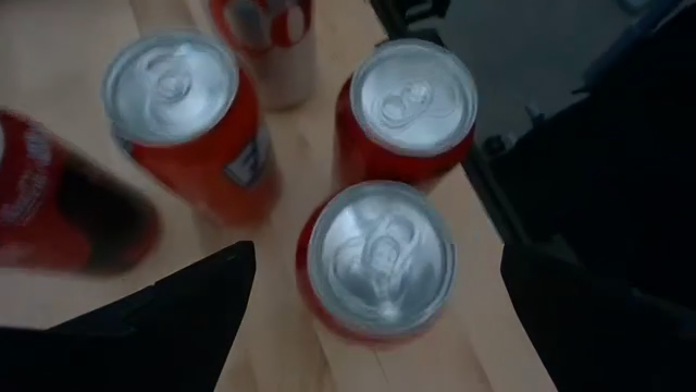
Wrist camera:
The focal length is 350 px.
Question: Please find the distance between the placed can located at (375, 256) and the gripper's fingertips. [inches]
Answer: Around 0.7 in.

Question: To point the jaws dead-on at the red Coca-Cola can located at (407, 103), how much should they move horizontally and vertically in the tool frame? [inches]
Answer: Right by 0.5 in, up by 1.7 in.

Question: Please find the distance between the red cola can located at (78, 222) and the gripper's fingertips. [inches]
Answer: Around 5.8 in.

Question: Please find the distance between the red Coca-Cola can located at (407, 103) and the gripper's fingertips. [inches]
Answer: Around 2.9 in.

